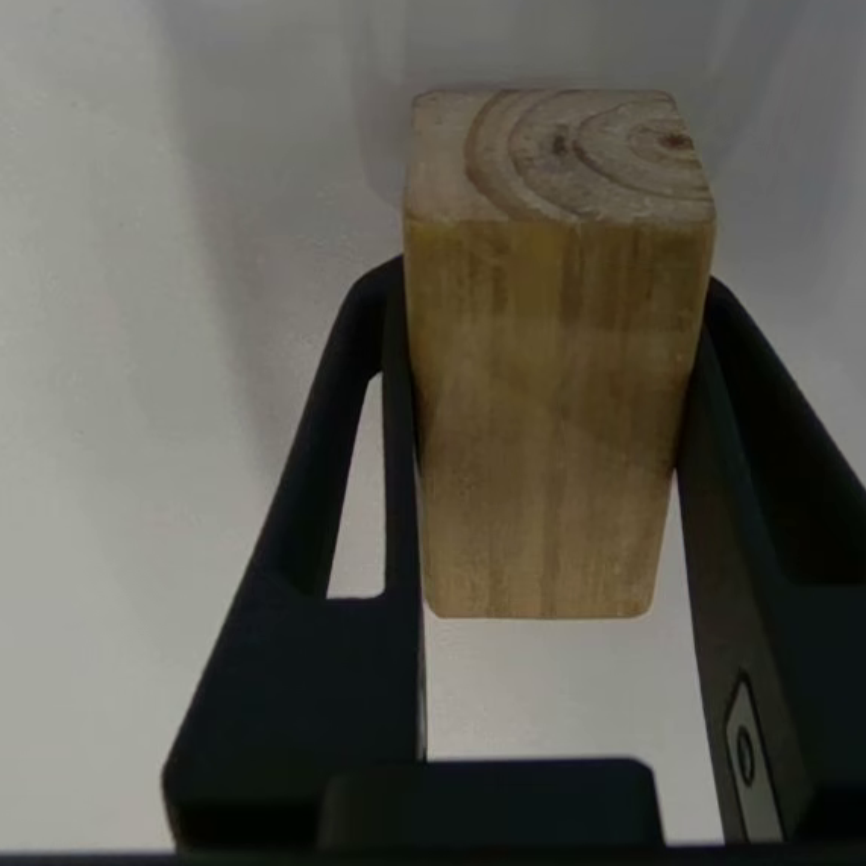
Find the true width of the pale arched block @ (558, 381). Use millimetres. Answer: 28 mm.
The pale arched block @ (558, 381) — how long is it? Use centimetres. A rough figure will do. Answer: 6 cm.
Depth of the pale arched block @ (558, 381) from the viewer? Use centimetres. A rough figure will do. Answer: 10 cm.
